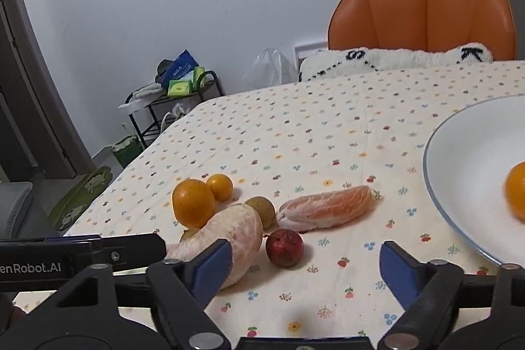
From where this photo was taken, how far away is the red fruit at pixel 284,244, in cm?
21.1 centimeters

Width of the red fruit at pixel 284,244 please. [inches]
1.0 inches

